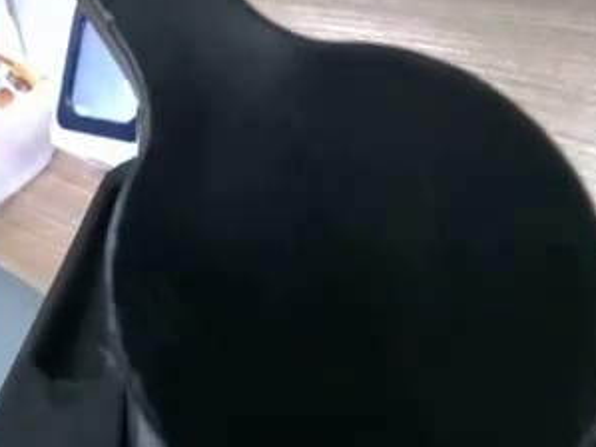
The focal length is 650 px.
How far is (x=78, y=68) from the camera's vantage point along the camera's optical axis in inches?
15.85

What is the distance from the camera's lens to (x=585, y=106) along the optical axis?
328 millimetres

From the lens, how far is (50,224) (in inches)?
18.75

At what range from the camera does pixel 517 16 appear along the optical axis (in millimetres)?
350

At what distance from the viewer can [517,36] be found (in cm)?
34.8

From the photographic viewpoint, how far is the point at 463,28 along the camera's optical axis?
1.182ft

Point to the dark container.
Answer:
[357, 316]

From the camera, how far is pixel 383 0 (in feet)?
1.262

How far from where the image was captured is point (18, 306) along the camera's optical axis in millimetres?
1488

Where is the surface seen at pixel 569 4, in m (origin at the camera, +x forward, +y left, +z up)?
(0.339, -0.129, 0.106)
